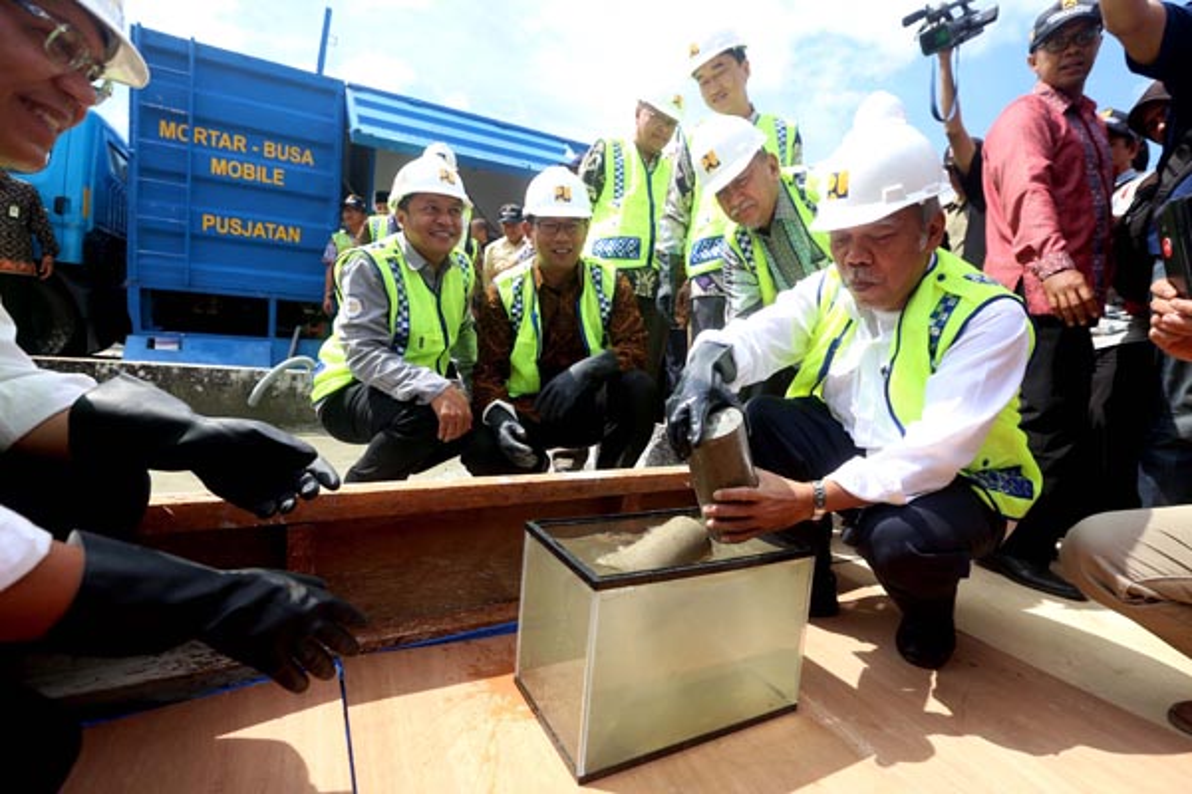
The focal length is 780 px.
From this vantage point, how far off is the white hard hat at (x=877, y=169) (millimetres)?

about 1388 millimetres

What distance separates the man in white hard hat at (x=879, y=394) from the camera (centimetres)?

about 149.4 centimetres

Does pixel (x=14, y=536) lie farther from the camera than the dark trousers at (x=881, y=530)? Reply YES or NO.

NO

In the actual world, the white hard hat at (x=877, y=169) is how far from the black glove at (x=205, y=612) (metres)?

about 1.253 metres

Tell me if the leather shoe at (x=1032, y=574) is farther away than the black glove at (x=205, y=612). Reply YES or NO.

YES

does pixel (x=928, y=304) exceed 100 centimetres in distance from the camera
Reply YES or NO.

YES

